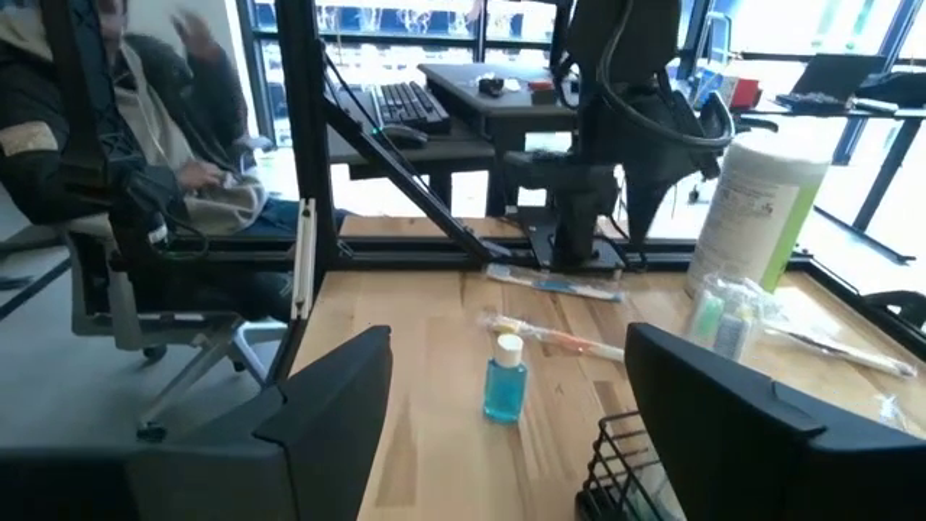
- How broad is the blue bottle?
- 0.035 meters
